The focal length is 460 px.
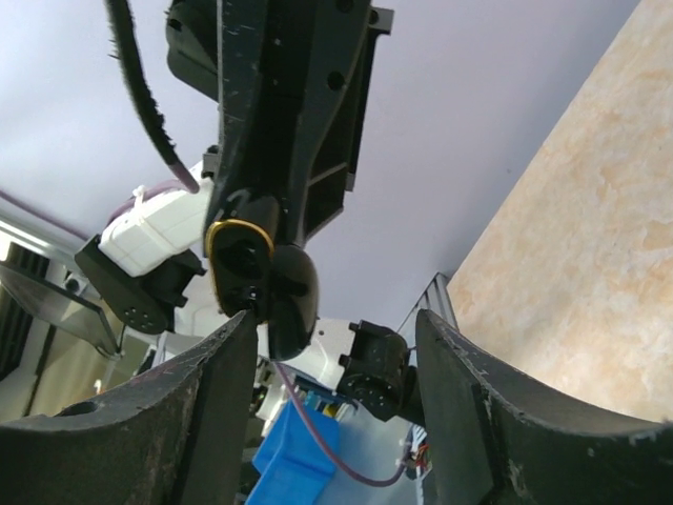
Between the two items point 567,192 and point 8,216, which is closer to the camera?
point 567,192

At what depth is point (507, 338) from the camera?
0.51 metres

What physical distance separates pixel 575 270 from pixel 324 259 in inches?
17.97

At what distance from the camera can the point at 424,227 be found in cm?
78.1

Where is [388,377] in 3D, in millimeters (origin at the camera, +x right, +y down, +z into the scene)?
(57, 135, 489)

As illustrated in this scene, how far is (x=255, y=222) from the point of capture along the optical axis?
5.74 inches

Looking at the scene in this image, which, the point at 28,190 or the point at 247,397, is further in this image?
the point at 28,190

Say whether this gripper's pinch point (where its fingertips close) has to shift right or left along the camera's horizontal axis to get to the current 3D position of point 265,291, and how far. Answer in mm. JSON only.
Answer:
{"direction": "left", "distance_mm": 24}

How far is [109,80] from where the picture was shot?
72.9 cm

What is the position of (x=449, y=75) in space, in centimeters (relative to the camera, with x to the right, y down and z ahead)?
(17.1, -26.7, 68.0)

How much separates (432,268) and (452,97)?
0.29 metres

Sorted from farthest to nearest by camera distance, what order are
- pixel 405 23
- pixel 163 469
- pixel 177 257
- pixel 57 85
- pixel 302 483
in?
pixel 302 483 > pixel 57 85 > pixel 405 23 > pixel 177 257 > pixel 163 469

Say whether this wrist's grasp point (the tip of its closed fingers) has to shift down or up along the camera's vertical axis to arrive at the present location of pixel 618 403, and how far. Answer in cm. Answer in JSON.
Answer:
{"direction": "down", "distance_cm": 9.0}

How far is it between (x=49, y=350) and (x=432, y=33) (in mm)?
4507

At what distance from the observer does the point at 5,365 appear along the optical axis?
13.460 ft

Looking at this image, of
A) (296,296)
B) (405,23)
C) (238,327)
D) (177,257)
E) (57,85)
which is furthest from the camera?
(57,85)

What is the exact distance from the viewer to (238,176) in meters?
0.17

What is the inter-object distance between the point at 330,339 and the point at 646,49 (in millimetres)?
490

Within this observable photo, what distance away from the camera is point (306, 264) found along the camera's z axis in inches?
6.36

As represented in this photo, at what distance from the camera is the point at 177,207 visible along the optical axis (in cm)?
39.8

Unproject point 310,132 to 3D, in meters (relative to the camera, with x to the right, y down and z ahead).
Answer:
(-0.010, -0.047, 0.180)

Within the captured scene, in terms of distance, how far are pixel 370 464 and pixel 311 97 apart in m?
0.64

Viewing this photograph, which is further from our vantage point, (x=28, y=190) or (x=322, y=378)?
(x=28, y=190)

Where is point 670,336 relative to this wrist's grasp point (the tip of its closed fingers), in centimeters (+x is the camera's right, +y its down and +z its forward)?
(23.5, 3.7, 16.2)

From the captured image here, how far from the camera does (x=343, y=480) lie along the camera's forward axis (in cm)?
75.9

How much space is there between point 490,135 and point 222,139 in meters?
0.62

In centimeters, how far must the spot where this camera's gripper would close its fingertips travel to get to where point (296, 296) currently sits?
1.9
